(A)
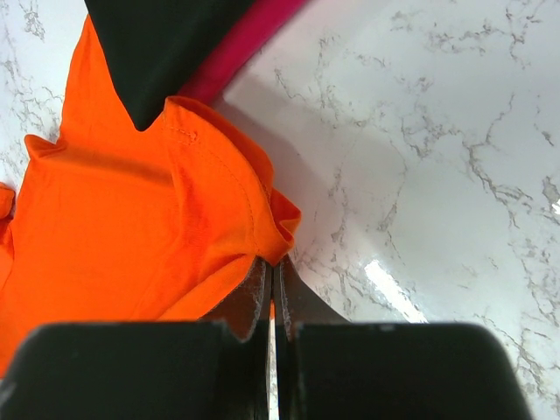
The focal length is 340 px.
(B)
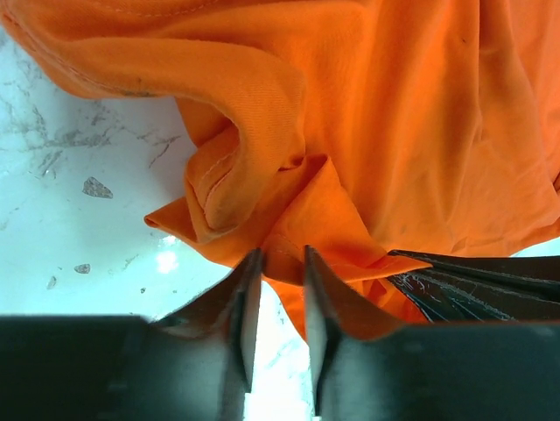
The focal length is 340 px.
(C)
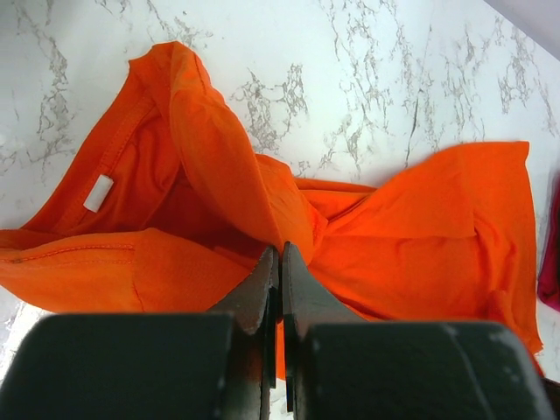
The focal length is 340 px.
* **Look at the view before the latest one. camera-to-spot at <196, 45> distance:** 0.10 m
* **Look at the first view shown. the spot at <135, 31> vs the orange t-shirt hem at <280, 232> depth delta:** 0.03 m
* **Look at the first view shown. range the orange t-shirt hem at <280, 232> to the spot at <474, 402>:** 0.12 m
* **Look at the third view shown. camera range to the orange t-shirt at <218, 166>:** 0.20 m
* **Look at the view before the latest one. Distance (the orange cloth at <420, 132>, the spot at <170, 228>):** 0.16 m
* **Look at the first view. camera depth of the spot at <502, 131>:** 0.14 m
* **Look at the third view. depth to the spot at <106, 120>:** 0.25 m
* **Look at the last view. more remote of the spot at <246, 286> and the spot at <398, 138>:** the spot at <398, 138>
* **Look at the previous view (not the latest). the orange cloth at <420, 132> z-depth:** 0.21 m
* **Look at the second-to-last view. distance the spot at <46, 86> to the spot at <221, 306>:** 0.09 m
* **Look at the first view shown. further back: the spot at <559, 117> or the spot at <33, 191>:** the spot at <33, 191>
